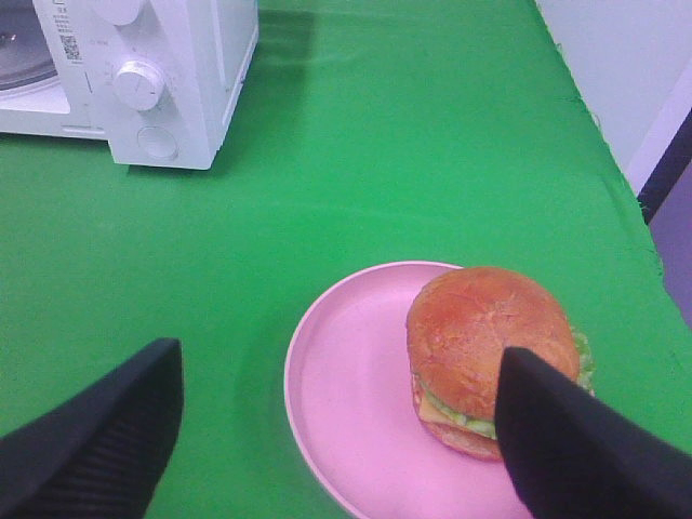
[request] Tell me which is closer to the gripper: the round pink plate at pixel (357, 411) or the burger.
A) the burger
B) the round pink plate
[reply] A
